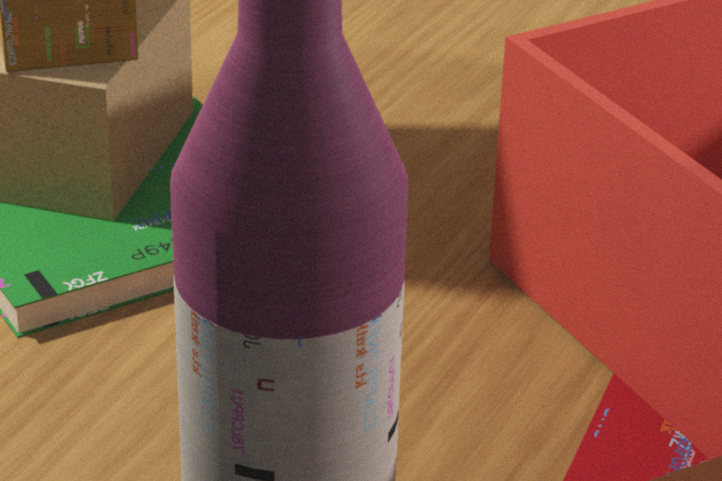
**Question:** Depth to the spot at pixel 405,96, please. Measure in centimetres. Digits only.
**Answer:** 101.6

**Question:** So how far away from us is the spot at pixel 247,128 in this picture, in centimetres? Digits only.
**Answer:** 54.3

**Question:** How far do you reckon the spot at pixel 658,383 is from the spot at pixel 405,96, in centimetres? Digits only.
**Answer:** 30.0

